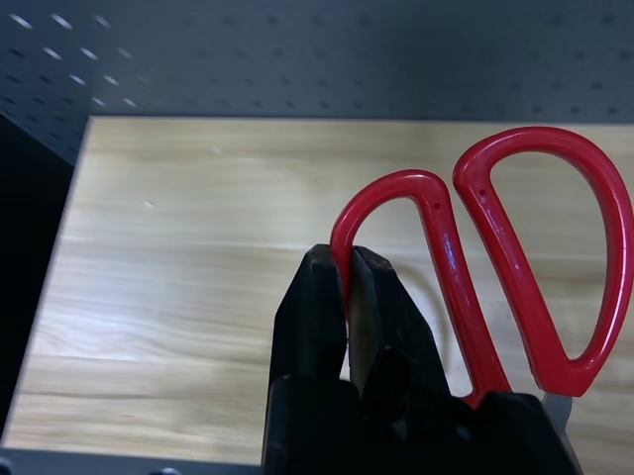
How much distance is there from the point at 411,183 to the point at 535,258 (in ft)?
0.56

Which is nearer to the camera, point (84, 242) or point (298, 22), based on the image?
point (298, 22)

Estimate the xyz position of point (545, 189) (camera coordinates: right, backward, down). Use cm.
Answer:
(15.4, -25.3, -3.3)

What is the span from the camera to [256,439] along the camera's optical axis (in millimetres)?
232

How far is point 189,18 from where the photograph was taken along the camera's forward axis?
0.21 meters

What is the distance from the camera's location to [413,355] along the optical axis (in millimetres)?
78

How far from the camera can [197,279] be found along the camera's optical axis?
0.27 metres

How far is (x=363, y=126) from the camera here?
0.937 feet

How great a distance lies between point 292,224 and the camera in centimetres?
27.0

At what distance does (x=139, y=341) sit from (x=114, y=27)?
0.626 feet

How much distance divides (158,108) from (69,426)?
0.733 feet

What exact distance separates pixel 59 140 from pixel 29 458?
247 millimetres

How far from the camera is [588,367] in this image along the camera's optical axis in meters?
0.11

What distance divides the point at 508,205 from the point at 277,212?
0.15 meters

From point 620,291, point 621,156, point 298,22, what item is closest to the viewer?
point 620,291

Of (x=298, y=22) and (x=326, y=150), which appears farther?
(x=326, y=150)

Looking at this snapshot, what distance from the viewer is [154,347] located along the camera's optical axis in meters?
0.26

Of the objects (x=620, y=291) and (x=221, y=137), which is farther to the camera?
(x=221, y=137)

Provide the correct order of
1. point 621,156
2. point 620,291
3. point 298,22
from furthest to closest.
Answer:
1. point 621,156
2. point 298,22
3. point 620,291

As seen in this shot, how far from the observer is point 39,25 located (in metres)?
0.22

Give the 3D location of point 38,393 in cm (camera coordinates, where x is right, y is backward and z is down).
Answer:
(-17.9, -25.7, 10.1)

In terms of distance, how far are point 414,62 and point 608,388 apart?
0.22 meters

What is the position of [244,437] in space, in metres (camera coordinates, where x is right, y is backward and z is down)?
(-0.040, -0.233, 0.118)
